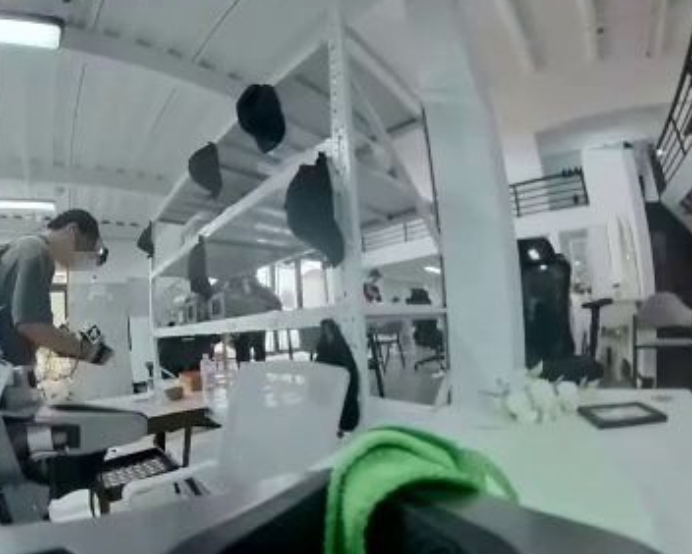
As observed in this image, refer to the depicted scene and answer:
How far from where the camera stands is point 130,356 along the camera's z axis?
377.0cm

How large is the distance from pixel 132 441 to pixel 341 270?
1.746 feet

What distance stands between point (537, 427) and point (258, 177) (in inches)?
66.18

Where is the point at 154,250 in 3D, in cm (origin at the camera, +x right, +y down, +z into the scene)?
(-133.5, -21.8, 190.0)

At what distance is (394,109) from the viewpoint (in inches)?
46.39

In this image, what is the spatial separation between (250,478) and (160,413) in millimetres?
754

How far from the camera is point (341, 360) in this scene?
2.104 feet

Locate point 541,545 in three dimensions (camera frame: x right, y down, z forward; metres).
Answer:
(0.041, 0.054, 0.038)

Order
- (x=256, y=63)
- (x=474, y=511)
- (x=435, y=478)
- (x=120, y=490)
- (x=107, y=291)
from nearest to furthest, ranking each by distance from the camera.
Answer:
(x=474, y=511) < (x=435, y=478) < (x=120, y=490) < (x=256, y=63) < (x=107, y=291)

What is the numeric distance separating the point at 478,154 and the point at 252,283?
1175mm

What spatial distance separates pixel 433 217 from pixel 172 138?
273.9 cm

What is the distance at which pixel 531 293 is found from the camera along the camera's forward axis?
59.91 inches

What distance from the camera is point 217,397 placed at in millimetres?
1274

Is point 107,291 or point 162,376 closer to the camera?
point 162,376

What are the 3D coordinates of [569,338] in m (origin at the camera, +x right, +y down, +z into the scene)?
(1.222, 0.303, 1.355)

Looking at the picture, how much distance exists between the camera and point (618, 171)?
82.96 inches

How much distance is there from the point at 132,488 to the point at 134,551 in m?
0.911

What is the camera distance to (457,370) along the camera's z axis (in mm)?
914

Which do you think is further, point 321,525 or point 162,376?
point 162,376

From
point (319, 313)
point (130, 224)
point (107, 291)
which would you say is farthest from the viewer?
point (130, 224)

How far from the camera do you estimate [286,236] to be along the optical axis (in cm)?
143.9

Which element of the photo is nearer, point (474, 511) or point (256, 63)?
point (474, 511)

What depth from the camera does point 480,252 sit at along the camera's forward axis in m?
0.899
